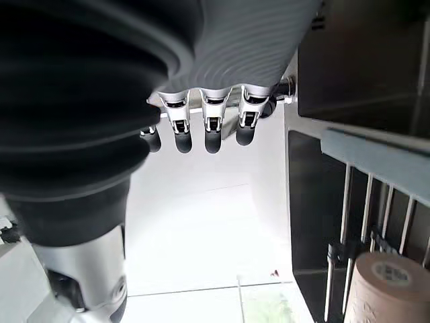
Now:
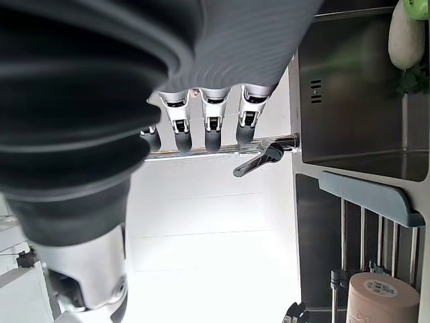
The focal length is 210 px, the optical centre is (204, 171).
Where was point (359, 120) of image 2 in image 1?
[373, 55]
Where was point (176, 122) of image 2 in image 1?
on the gripper
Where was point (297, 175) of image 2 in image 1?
[290, 132]
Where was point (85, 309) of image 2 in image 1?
on the gripper
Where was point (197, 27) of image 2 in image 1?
on the gripper
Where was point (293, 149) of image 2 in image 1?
[286, 97]
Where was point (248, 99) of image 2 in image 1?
on the gripper
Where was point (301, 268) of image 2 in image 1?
[291, 234]
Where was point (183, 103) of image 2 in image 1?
on the gripper
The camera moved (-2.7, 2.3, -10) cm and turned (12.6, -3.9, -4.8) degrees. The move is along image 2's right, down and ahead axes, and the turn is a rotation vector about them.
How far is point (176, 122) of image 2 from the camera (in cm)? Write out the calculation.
In image 1: it moves with the camera, so can't triangulate
Estimated depth ≈ 17.4 cm
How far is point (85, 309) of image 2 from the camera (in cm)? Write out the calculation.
In image 1: it moves with the camera, so can't triangulate
Estimated depth ≈ 6.8 cm
